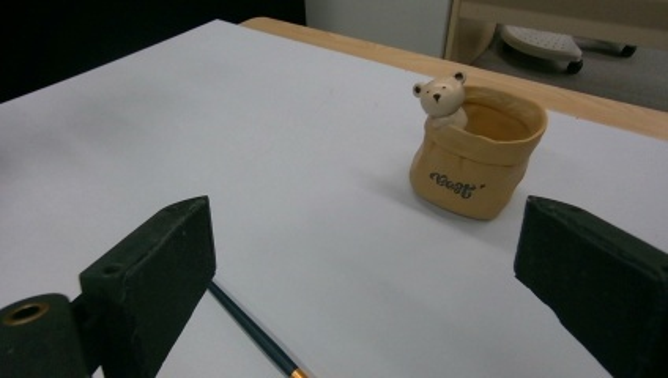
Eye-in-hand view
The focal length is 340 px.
Guess how far the bear pot @ (x=475, y=148) is from the lens. Answer: 21.7 cm
What is the direct line distance between the bear pot @ (x=475, y=148) and point (x=389, y=344)? Answer: 13.1 cm
Any idea how far point (x=279, y=90) is from point (x=471, y=359)? Answer: 35.3 cm
Out of point (x=389, y=344) and point (x=109, y=100), which one is the farther away? Answer: point (x=109, y=100)
closest to cam between point (x=279, y=90) and point (x=199, y=314)? Answer: point (x=199, y=314)
Which is nearest the camera out of point (x=619, y=238) and point (x=471, y=359)? Answer: point (x=619, y=238)
